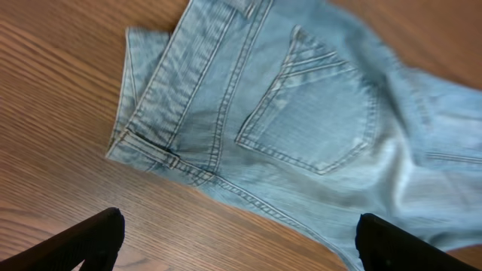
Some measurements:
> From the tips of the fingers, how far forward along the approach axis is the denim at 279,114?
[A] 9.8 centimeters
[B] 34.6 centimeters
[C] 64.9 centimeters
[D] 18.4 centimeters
D
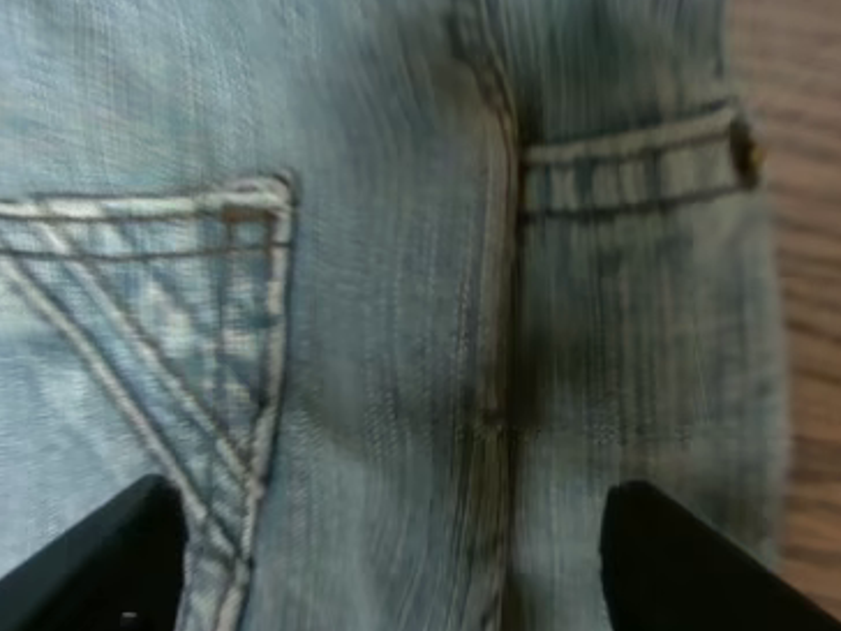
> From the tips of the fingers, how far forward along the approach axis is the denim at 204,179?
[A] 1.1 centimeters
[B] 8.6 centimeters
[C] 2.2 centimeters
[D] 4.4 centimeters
D
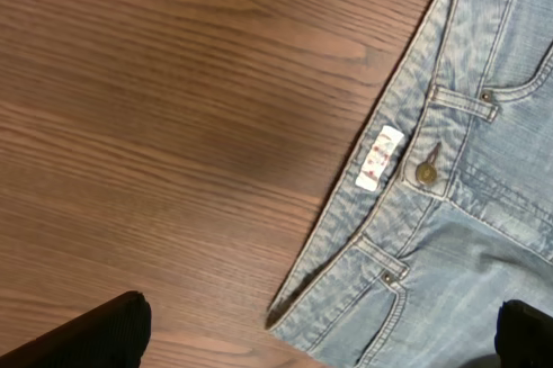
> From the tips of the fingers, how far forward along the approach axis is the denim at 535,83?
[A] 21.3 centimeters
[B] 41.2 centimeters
A
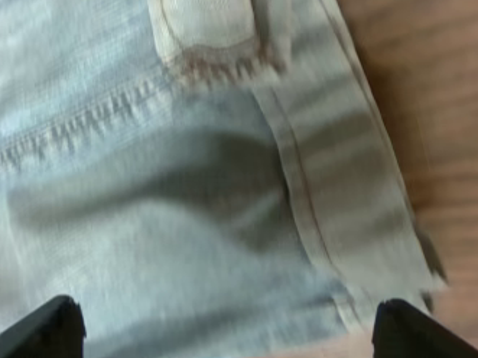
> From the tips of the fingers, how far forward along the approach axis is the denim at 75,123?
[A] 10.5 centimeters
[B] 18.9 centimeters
A
